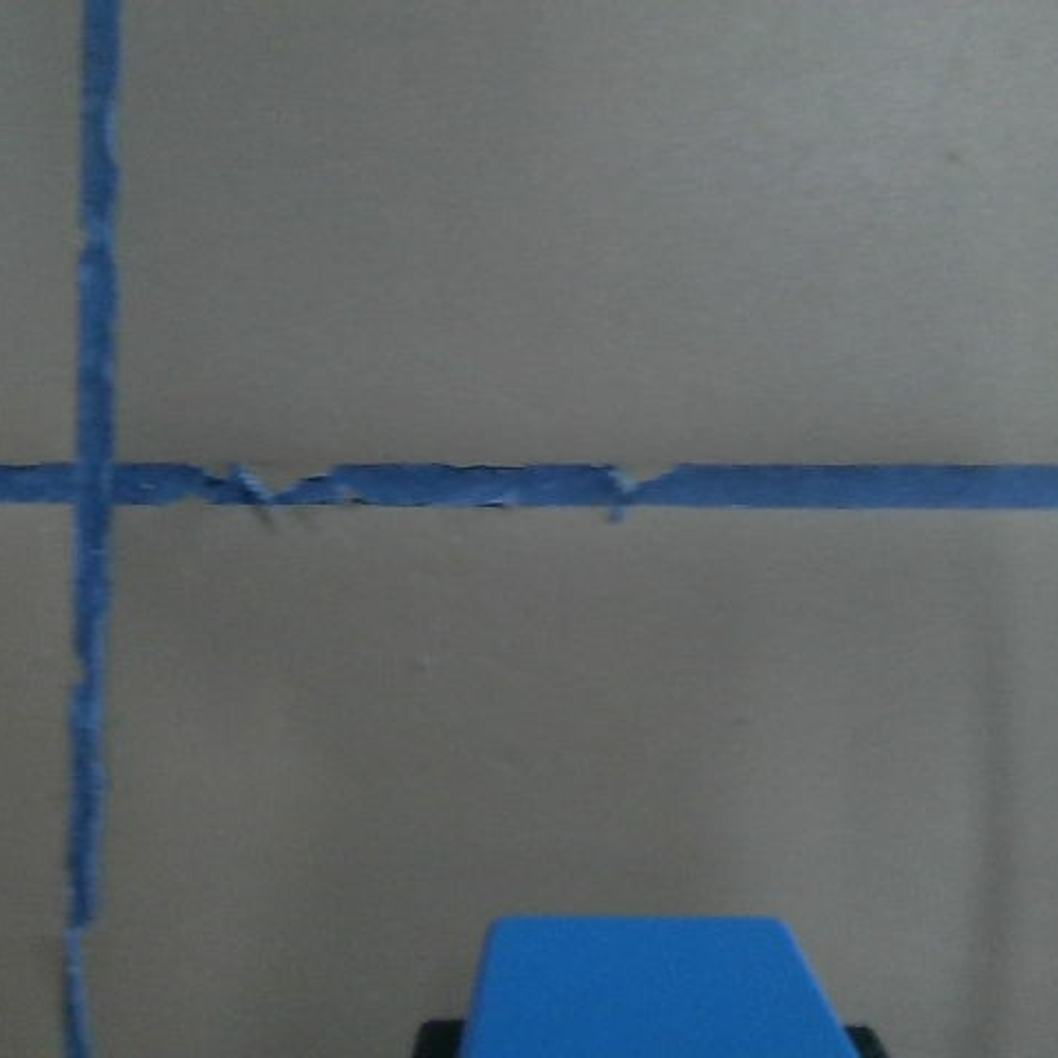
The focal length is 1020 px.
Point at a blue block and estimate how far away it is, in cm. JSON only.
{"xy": [567, 986], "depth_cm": 14.0}
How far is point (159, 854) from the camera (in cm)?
24.0
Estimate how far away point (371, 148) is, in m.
0.243
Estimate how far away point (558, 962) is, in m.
0.146
